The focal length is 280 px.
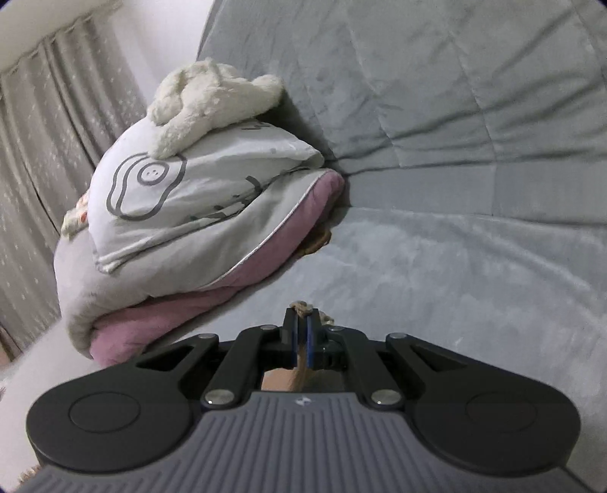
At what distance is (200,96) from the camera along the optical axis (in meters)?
0.378

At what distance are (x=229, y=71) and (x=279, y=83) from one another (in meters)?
0.108

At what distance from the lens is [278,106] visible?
19.47 inches

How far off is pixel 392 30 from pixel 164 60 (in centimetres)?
195.1

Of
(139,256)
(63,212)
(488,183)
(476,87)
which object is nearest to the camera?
(476,87)

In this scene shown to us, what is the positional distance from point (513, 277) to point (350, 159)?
11.89 inches

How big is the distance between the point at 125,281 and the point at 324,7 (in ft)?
1.555

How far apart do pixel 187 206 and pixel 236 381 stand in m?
0.347

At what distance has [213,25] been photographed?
639 millimetres

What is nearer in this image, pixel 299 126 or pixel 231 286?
pixel 231 286

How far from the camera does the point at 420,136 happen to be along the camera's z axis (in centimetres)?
29.4

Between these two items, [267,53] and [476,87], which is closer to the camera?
[476,87]

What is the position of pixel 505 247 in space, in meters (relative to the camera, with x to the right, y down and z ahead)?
(0.181, -0.001, 0.210)

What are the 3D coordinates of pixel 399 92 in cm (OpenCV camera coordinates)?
(10.9, -18.1, 28.0)

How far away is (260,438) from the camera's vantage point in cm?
4.4

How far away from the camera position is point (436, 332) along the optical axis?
19.1 centimetres

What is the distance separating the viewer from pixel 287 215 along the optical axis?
0.385 m

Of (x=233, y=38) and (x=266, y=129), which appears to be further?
(x=233, y=38)

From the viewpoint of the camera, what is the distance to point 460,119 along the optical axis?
0.777ft

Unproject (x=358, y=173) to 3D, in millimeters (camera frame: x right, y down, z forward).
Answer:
(82, -115, 420)

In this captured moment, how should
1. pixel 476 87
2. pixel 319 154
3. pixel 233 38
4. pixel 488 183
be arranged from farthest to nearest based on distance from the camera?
1. pixel 233 38
2. pixel 319 154
3. pixel 488 183
4. pixel 476 87

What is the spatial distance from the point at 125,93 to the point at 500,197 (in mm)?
2575

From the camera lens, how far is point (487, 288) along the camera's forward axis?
0.195 metres
